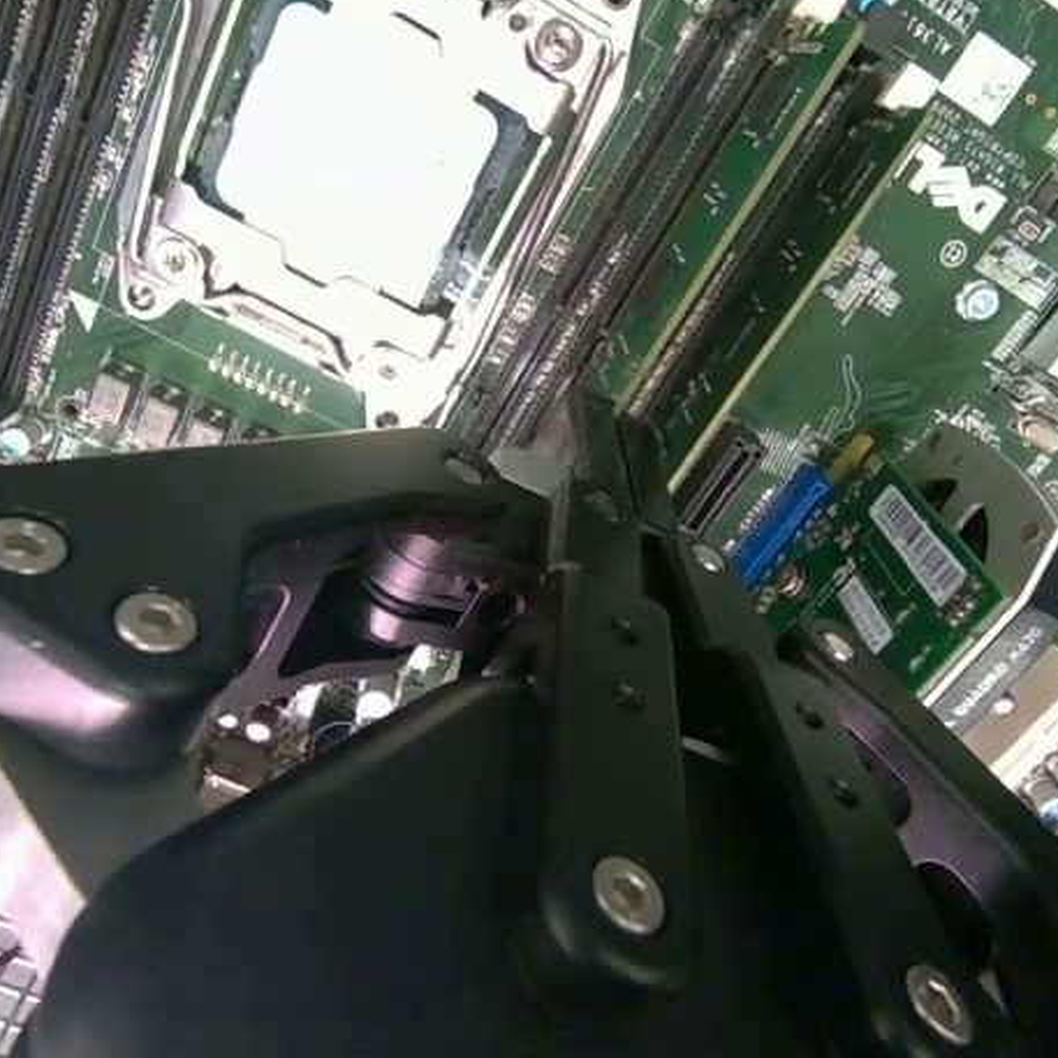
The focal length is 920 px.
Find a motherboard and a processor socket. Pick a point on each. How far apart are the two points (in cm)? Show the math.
Motherboard: at (899, 225), depth ≈ 17.9 cm
Processor socket: at (385, 133), depth ≈ 16.6 cm
Difference across the image ≈ 10.0 cm
Depth difference = 17.9 - 16.6 = 1.3 cm
Straight-line distance = sqrt(difference across the image^2 + depth difference^2) = sqrt(10.0^2 + 1.3^2) = 10.1 cm
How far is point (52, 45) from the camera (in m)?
0.165
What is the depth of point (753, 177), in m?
0.160
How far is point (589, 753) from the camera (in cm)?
7.7
